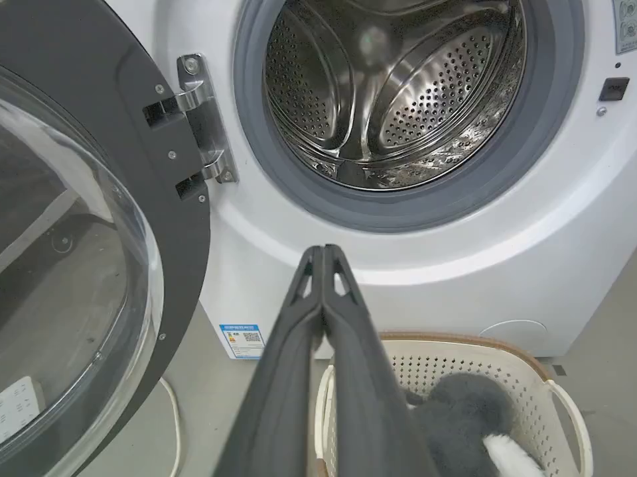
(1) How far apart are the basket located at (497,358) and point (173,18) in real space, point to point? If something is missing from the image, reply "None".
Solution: 58.1 cm
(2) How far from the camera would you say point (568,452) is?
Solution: 35.6 cm
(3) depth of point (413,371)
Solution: 53.3 cm
